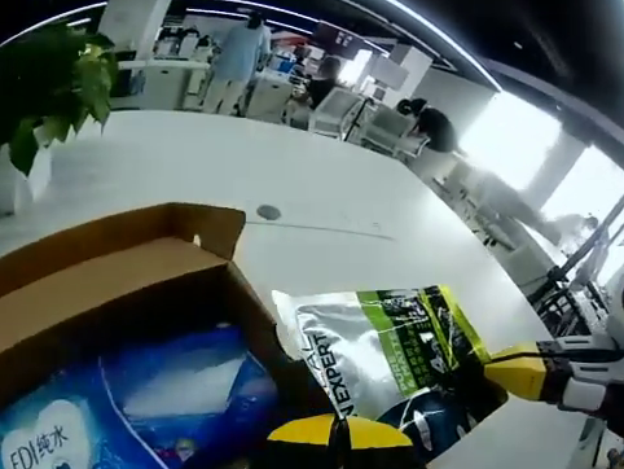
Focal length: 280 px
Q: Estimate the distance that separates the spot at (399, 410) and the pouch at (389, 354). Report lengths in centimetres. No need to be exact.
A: about 3 centimetres
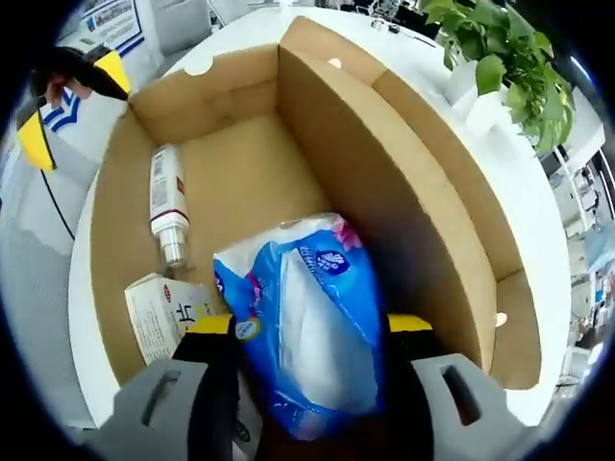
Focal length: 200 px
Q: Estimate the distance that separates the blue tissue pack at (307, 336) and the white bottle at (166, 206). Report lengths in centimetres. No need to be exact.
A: about 13 centimetres
